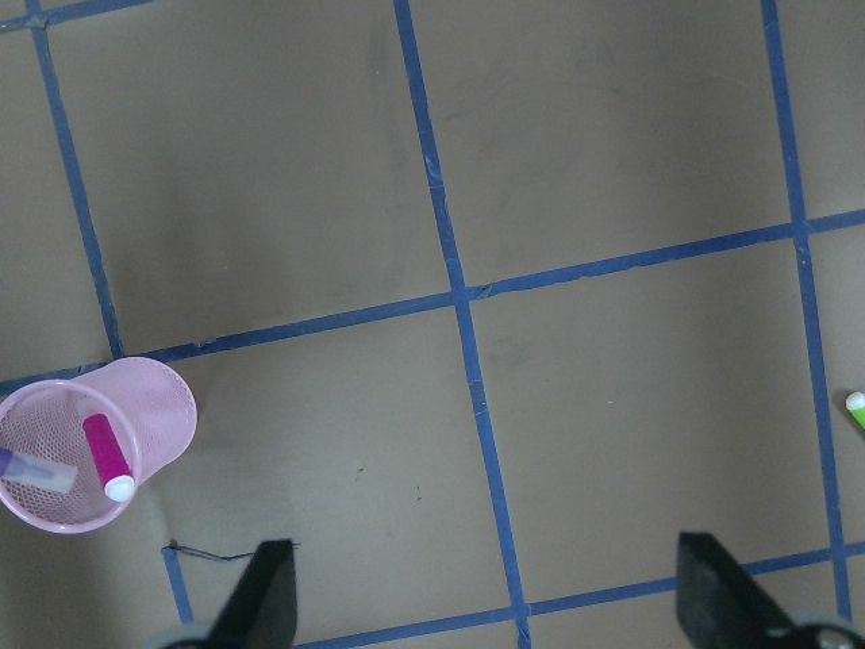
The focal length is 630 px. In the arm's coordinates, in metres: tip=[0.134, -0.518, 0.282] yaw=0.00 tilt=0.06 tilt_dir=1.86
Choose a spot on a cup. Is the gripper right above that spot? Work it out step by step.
Cup: pixel (137, 407)
Going straight down, the gripper lands at: (460, 382)
Error right in the image ≈ -0.193 m
Error up in the image ≈ 0.001 m
Image right, in the arm's axes = (cos(yaw), sin(yaw)) = (cos(0.00), sin(0.00)) = (1.000, 0.000)
Image up, in the arm's axes = (-sin(yaw), cos(yaw)) = (0.000, 1.000)
Move = error right × image right + error up × image up = -0.193 × (1.000, 0.000) + 0.001 × (0.000, 1.000) = (-0.193, 0.001) m
Goal = tip + move = (0.134, -0.518) + (-0.193, 0.001) = (-0.059, -0.517) m
Distance to move = √((-0.193)² + 0.001²) = 0.193 m
Lined up (within 0.02 m)? 0.193 ≥ 0.02, so no
